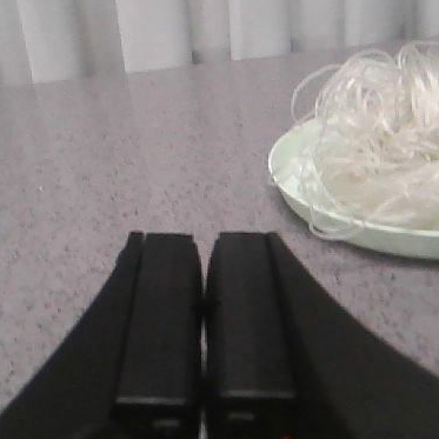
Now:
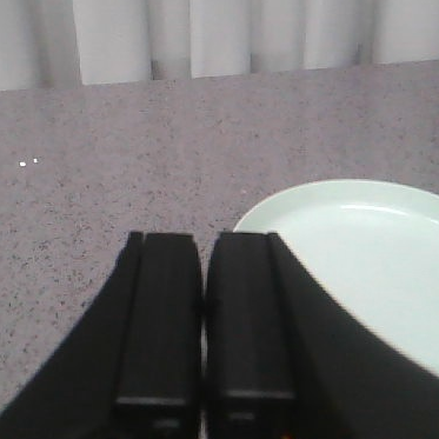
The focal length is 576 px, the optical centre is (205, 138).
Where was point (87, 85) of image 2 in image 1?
[130, 72]
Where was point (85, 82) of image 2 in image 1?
[128, 70]
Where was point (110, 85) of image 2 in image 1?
[151, 71]
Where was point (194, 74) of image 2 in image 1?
[235, 59]
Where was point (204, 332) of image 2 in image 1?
on the gripper
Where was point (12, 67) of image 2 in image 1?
[57, 58]
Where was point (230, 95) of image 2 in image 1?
[271, 70]
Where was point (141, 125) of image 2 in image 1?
[183, 94]
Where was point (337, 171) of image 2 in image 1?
hidden
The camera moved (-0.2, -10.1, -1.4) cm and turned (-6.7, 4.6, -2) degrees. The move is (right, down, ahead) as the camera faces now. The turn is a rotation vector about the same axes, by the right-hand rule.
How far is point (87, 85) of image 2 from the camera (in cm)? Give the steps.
Same point in image 1: (130, 72)
Lens distortion: small
Without the rotation = (130, 72) rotated by (6.7, -4.6, 2) degrees = (84, -2)
Shift in y = -2 - 85 = -87 px
Pixels from centre = -2 - 138 = -140 px
Depth = (focal length * move down - pixels from centre * move ahead) / shift = (576 * (-10.1) - (-140) * (-1.4)) / (-87) = (-5817.6 - 196) / (-87) = -6013.6 / (-87) = 69.1 cm
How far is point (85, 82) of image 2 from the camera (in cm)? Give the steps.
Same point in image 1: (128, 70)
Lens distortion: small
Without the rotation = (128, 70) rotated by (6.7, -4.6, 2) degrees = (82, -5)
Shift in y = -5 - 82 = -87 px
Pixels from centre = -5 - 138 = -143 px
Depth = (focal length * move down - pixels from centre * move ahead) / shift = (576 * (-10.1) - (-143) * (-1.4)) / (-87) = (-5817.6 - 200.2) / (-87) = -6017.8 / (-87) = 69.2 cm
